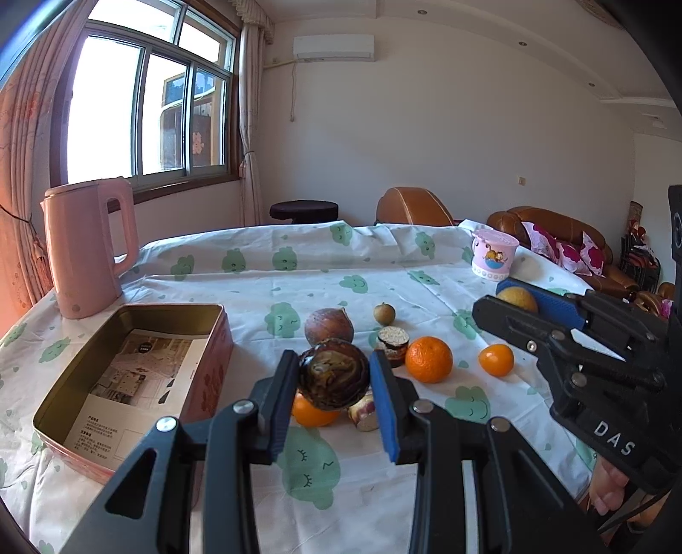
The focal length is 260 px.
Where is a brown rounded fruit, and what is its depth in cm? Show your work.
Location: (329, 326)
Opposite edges: (304, 329), (352, 324)
Span in pixels = √((352 − 304)² + (329 − 324)²) = 48 px
Physical span ≈ 4.7 cm
Depth = focal length × physical span / span in pixels = 260 × 4.7 / 48 = 25.5 cm
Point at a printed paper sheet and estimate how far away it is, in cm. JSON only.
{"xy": [128, 392], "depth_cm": 18.3}
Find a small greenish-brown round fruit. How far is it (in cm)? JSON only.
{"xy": [385, 314], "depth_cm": 30.8}
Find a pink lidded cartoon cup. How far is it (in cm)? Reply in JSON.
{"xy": [495, 254], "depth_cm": 42.9}
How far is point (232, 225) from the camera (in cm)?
217.9
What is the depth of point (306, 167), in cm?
237.6
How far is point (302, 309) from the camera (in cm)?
33.9
